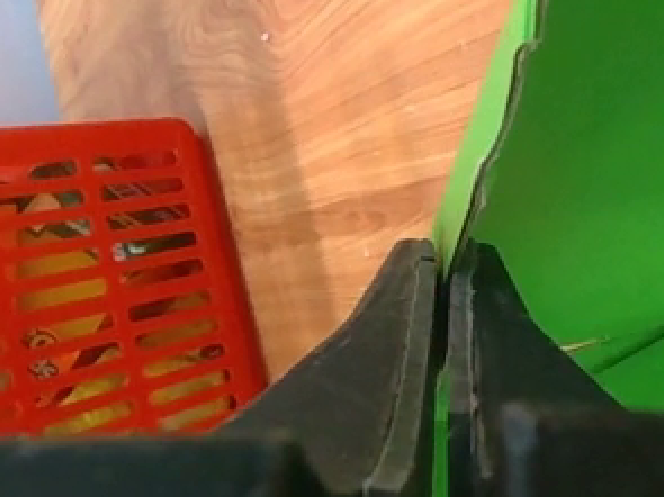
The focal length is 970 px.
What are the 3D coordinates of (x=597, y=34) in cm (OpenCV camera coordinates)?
(3.5, -2.8, 12.4)

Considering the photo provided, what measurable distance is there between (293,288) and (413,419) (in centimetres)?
37.1

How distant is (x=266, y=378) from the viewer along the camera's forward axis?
1.685ft

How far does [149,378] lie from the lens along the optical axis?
19.07 inches

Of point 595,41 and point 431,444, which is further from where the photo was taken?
point 595,41

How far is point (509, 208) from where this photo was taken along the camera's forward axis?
152mm

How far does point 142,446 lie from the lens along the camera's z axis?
0.036m

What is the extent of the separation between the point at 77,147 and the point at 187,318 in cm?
9.9

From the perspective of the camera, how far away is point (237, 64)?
0.450 meters

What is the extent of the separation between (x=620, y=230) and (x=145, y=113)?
0.487 m

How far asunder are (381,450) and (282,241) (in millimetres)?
378

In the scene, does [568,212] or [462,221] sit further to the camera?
[568,212]

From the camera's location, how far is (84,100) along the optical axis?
0.777 meters

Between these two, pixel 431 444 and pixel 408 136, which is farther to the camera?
pixel 408 136

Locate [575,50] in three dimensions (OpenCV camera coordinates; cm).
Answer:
(3.2, -2.6, 12.4)

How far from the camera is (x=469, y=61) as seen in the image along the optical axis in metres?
0.276

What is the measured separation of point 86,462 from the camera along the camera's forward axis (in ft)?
0.116

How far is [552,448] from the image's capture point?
0.034 metres

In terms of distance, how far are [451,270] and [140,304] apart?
38.0 centimetres

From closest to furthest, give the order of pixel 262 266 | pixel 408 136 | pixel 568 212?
pixel 568 212 < pixel 408 136 < pixel 262 266

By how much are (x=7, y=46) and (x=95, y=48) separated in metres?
0.247

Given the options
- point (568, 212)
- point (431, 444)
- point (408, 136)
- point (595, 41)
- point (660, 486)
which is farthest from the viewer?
point (408, 136)

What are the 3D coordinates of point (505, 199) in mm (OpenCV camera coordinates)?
(27, -8, 149)
